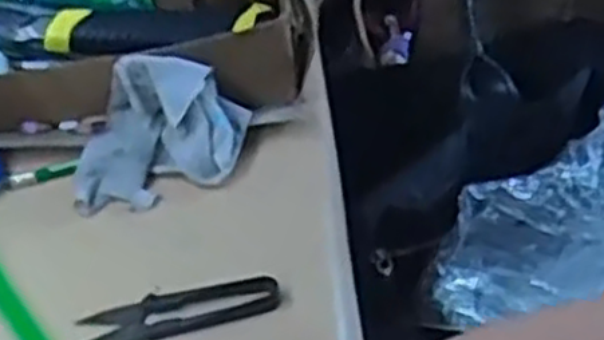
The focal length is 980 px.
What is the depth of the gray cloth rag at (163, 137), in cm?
53.9
